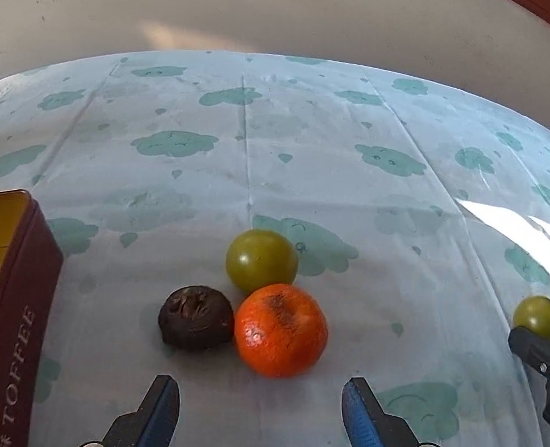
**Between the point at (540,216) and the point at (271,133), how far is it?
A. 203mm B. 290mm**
B. 290mm

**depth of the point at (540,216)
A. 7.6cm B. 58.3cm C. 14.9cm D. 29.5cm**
D. 29.5cm

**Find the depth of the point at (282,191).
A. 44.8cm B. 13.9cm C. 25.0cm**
C. 25.0cm

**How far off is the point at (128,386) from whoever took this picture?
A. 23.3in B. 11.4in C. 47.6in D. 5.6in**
D. 5.6in

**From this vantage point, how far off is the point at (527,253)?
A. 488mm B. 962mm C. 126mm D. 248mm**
D. 248mm

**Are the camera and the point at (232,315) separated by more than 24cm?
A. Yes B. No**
B. No

